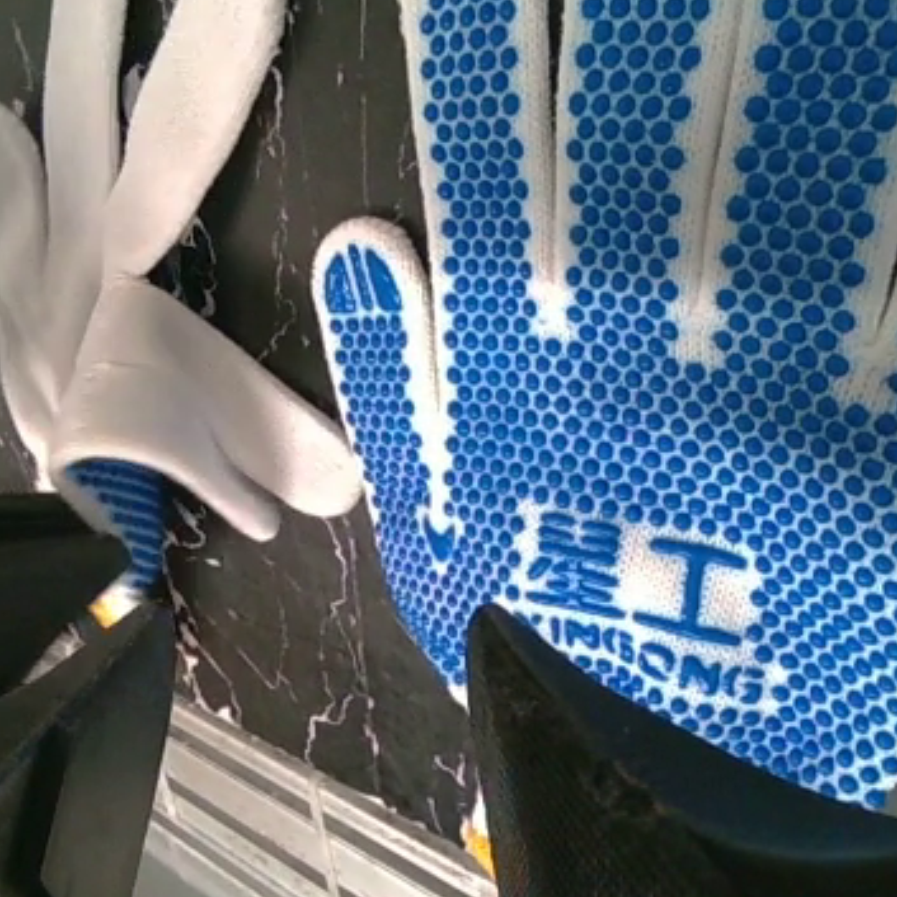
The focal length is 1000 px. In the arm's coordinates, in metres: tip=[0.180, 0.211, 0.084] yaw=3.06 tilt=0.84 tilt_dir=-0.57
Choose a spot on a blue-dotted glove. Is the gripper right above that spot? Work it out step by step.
Blue-dotted glove: at (667, 420)
Where the gripper would land: (552, 488)
Error right in the picture ≈ 0.017 m
Error up in the picture ≈ 0.018 m
Picture right, in the arm's axes = (cos(yaw), sin(yaw)) = (cos(3.06), sin(3.06)) = (-0.997, 0.082)
Picture up, in the arm's axes = (-sin(yaw), cos(yaw)) = (-0.082, -0.997)
Move = error right * picture right + error up * picture up = 0.017 * (-0.997, 0.082) + 0.018 * (-0.082, -0.997) = (-0.018, -0.017) m
New position = tip + move = (0.180, 0.211) + (-0.018, -0.017) = (0.162, 0.194) m
Distance to move = sqrt((-0.018)^2 + (-0.017)^2) = 0.025 m
Lined up (within 0.02 m)? 0.025 >= 0.02, so no
